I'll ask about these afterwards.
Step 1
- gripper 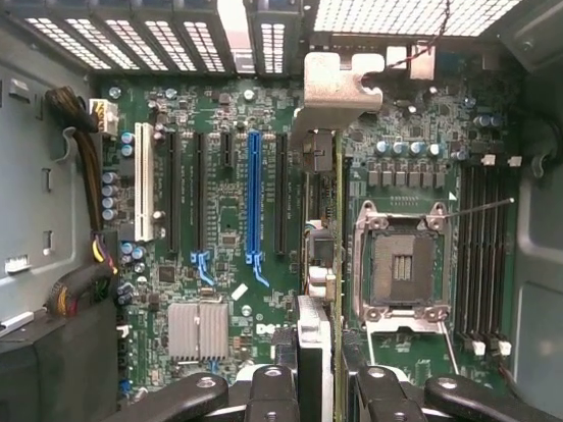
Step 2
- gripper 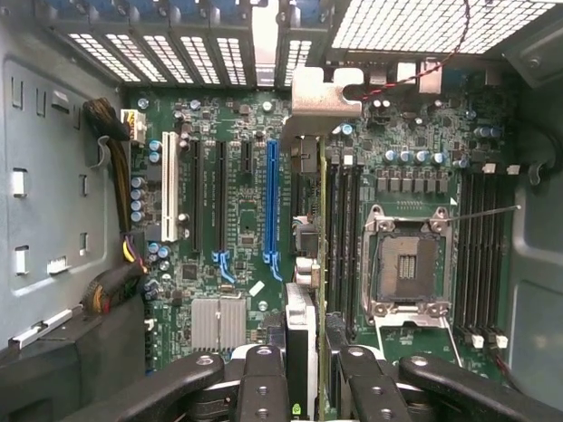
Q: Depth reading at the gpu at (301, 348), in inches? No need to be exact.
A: It's roughly 5 inches from the lens.
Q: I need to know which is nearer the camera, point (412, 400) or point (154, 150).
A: Point (412, 400) is closest.
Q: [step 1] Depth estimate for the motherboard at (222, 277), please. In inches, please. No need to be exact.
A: Close to 12 inches.
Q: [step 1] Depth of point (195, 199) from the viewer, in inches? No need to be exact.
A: The depth is 12 inches.
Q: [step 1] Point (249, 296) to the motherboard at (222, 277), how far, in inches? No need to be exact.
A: ~1 inch
